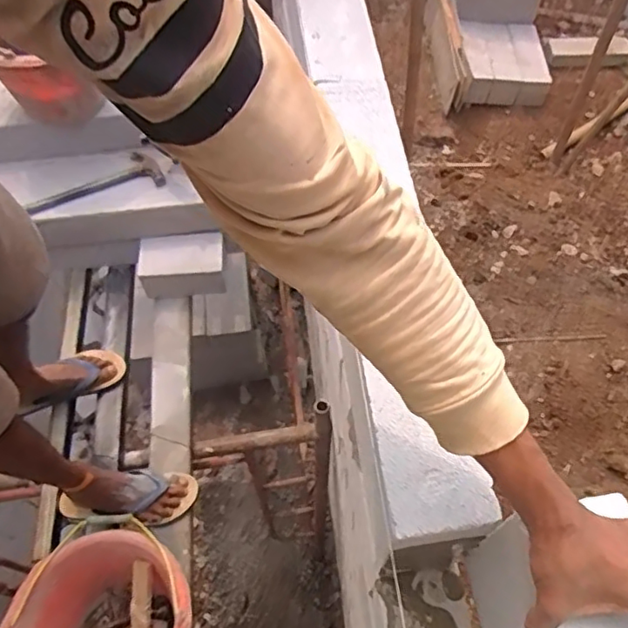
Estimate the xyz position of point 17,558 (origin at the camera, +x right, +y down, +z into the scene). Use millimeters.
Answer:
(-1127, 937, 2285)

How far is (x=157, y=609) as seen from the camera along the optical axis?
43.83 inches

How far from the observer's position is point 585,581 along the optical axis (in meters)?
0.40

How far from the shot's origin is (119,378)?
1.46m

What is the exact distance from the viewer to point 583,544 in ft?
1.33

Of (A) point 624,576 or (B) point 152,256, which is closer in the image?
(A) point 624,576

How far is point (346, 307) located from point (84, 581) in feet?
3.60

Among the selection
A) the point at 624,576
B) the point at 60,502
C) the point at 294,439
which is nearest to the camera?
the point at 624,576

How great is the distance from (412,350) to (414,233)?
0.07 meters

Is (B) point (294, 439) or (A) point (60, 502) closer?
(A) point (60, 502)

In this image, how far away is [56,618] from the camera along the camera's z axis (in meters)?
1.12

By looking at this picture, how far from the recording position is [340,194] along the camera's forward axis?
13.15 inches

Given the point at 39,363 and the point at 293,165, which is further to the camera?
the point at 39,363

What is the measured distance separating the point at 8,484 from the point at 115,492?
33.2cm

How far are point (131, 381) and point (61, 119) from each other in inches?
26.42

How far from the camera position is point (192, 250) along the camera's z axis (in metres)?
1.59

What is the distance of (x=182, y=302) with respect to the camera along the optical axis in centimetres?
157.8

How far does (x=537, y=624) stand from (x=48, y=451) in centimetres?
90.5

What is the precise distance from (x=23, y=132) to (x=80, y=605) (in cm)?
114.3

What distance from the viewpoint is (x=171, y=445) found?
1.41m

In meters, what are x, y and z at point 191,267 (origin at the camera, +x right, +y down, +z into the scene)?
(-0.315, -0.116, 1.584)

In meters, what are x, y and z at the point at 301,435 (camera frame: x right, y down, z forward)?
(-0.029, 0.300, 1.440)

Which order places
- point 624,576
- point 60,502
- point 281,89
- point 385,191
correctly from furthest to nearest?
point 60,502 > point 624,576 > point 385,191 > point 281,89
